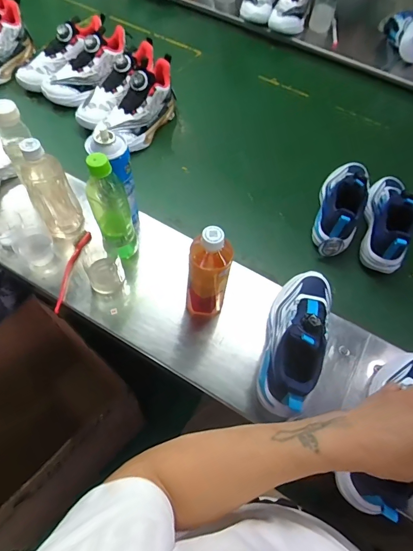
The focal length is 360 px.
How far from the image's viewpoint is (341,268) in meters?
0.70

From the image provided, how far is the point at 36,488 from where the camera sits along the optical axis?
70.6 cm

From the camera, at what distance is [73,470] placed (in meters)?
0.74

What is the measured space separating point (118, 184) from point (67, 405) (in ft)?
3.44

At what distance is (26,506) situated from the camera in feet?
2.31

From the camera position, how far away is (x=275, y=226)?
0.75m

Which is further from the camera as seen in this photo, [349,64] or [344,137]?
[344,137]

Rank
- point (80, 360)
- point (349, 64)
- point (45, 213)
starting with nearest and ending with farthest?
point (45, 213), point (349, 64), point (80, 360)

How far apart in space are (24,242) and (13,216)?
6.9 cm

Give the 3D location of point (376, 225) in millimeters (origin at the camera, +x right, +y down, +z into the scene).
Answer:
(320, -94, 667)

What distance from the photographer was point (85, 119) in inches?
32.43

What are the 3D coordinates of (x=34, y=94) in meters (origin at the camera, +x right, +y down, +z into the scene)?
(-0.441, -0.464, 0.929)

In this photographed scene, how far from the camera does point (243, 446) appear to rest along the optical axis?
367mm

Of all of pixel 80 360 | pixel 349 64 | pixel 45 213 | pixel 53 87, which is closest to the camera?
pixel 45 213

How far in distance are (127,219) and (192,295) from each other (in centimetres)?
16.4

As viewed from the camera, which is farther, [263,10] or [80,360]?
[80,360]

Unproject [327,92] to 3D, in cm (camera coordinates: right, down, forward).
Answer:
(35.9, -54.1, 106.5)

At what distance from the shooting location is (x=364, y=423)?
37.2cm

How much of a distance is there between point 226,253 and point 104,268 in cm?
23.6

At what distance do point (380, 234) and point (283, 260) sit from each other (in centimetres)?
18.0

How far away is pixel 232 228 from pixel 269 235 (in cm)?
7.7

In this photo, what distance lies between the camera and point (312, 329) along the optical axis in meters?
0.48

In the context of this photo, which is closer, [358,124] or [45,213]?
[45,213]
